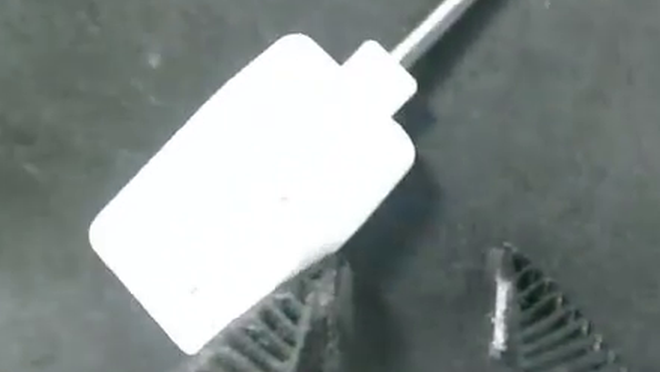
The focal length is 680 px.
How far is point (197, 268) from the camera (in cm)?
11.9
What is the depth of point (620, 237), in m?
0.126
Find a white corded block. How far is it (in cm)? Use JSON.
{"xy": [293, 152], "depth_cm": 11.7}
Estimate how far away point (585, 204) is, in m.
0.126
